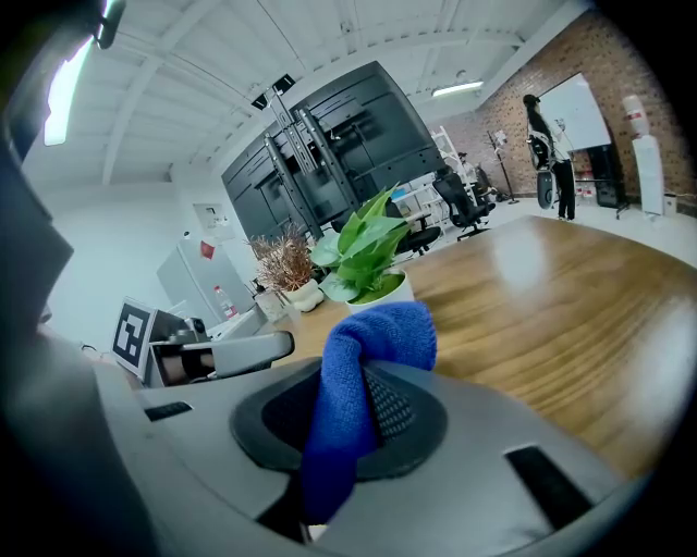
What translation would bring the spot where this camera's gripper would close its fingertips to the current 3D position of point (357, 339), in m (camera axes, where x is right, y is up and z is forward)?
(0.014, 0.013, -0.006)

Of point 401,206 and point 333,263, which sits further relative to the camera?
point 401,206

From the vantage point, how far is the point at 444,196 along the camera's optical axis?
1.854 metres

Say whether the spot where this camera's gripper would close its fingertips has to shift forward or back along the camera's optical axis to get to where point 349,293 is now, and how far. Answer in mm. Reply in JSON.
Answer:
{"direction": "forward", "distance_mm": 109}

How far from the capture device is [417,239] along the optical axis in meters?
1.852

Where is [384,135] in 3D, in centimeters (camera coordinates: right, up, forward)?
(16.9, 63.0, 58.7)

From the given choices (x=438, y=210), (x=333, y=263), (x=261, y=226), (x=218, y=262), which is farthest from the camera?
(x=438, y=210)

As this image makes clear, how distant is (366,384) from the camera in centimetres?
8.7

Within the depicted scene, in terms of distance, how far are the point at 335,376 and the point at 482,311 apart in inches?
8.79

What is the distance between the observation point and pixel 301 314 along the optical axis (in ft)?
1.659

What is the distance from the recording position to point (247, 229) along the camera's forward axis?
0.948 meters

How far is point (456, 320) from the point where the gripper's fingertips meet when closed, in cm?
19.1

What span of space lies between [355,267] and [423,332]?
0.363 ft

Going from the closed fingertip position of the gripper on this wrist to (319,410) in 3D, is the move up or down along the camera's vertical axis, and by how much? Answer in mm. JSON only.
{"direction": "down", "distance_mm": 22}

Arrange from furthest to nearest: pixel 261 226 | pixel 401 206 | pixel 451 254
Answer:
pixel 401 206 > pixel 261 226 > pixel 451 254

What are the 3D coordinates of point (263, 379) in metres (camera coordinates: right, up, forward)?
(-0.041, -0.050, 0.067)

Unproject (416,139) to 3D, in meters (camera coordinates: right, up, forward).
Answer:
(0.305, 0.603, 0.565)

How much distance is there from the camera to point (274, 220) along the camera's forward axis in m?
0.865

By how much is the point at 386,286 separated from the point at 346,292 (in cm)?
5.7

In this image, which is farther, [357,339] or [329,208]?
[329,208]

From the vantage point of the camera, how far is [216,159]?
161.4 cm

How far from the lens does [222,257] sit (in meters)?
1.362

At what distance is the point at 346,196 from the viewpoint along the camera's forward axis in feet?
2.032

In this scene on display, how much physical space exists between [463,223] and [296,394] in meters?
2.402

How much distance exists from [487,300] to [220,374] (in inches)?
13.18

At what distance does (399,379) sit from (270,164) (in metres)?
0.934

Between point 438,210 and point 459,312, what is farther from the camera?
point 438,210
